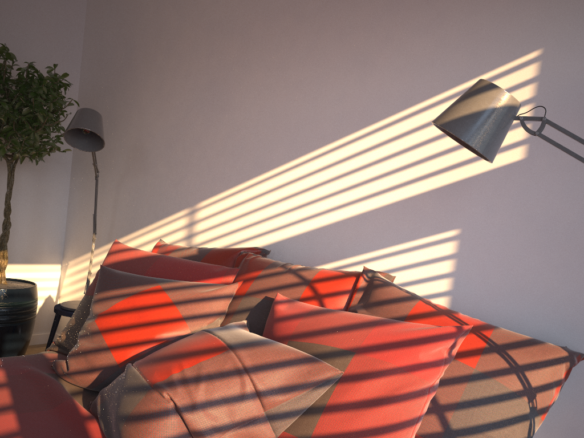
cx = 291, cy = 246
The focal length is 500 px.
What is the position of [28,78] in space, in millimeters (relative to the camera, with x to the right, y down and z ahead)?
(-1623, -1038, 3114)

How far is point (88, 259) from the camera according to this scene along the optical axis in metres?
3.65

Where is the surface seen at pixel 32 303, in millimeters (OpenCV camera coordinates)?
(-1667, 366, 3247)

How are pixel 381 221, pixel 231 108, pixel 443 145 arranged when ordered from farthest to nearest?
pixel 231 108, pixel 381 221, pixel 443 145

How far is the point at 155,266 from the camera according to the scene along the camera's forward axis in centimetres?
224

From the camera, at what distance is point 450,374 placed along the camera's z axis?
1.49 metres

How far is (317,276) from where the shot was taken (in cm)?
199

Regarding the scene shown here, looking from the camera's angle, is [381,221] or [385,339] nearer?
[385,339]

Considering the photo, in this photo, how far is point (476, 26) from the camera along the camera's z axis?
6.16 feet

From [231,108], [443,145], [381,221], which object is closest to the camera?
[443,145]

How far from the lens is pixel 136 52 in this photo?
10.9ft

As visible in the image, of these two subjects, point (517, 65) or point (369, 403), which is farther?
point (517, 65)

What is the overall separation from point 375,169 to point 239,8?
128 centimetres

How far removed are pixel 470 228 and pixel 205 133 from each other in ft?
5.31

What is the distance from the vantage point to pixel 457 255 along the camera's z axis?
6.22 feet

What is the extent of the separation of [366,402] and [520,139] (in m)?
1.08

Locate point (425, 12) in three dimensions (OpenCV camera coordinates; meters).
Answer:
(0.53, -0.93, 2.01)

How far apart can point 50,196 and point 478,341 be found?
332 cm

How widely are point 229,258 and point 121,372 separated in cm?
79

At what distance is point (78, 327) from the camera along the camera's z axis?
2.15 metres

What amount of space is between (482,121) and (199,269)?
1.34 m

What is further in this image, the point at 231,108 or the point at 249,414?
the point at 231,108

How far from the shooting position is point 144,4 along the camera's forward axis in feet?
10.8
